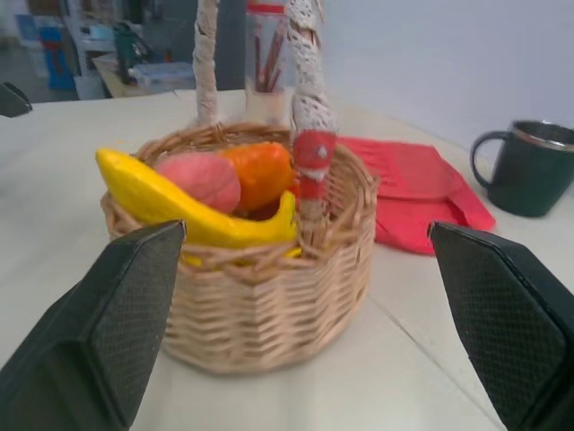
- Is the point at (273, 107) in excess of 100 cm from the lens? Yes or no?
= no
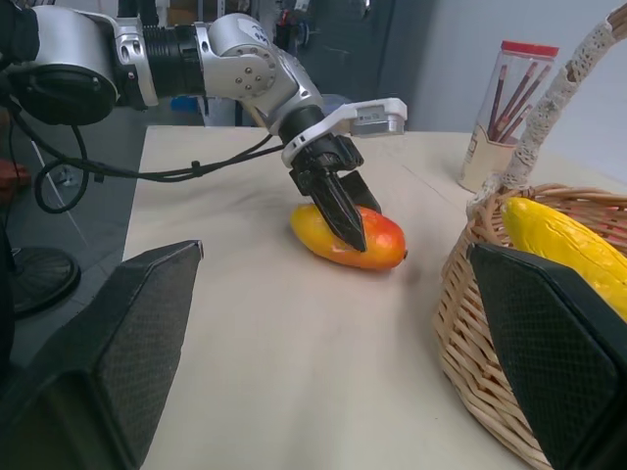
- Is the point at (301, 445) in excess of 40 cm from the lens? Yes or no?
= no
